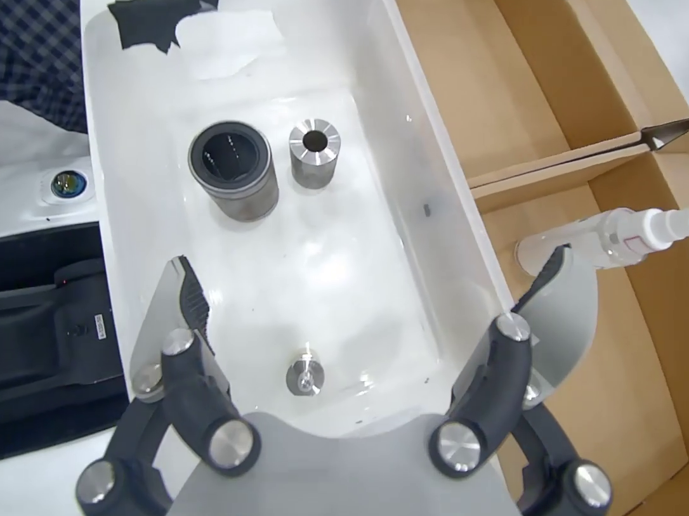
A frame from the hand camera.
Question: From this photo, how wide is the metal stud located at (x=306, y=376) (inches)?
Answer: Looks like 1.1 in.

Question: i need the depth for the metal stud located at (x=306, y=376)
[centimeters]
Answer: It's roughly 23.1 cm from the lens.

